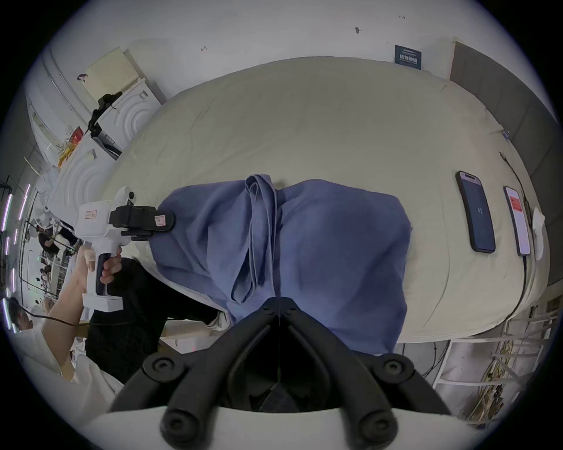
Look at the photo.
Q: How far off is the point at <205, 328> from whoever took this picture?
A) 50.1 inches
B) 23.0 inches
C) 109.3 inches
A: B
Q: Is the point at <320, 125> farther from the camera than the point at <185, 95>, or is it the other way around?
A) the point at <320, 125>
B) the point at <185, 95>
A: B
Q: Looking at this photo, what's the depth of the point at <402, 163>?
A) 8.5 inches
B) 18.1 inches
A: A
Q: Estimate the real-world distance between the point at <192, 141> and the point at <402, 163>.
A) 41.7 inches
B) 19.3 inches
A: B
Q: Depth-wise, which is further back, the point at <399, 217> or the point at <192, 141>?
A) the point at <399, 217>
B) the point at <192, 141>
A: B
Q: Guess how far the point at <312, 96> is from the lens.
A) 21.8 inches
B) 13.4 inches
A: B
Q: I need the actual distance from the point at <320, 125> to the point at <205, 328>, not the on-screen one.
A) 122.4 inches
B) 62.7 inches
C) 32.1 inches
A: C
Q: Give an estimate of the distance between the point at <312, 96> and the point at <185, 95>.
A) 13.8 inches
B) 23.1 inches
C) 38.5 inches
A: C
